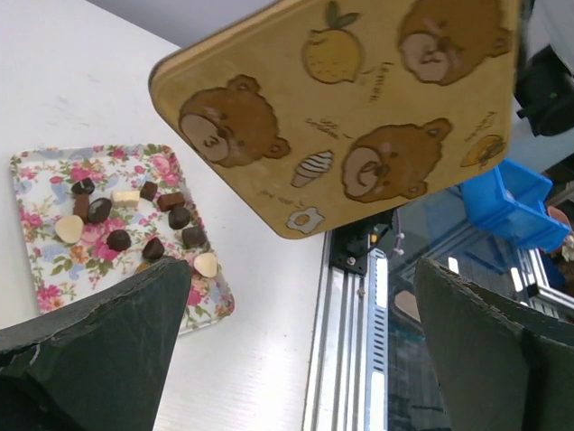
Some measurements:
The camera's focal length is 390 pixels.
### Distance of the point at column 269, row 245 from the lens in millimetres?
615

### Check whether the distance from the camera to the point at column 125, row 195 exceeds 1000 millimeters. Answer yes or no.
No.

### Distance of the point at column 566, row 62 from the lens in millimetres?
426

